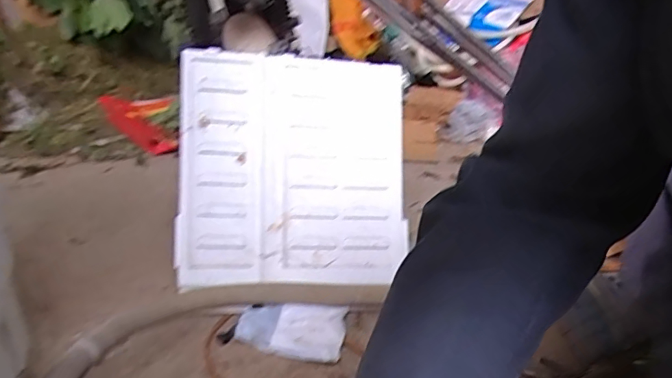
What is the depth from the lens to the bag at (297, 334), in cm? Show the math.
Edges: (236, 326), (345, 336)
Actual span parallel to the image plane ≈ 16.5 cm
Span in the image = √((345 - 236)² + (336 - 326)²) = 109 px
Focal length ≈ 490 px
Depth = focal length × actual span / span in the image = 490 × 16.5 / 109 = 74.2 cm
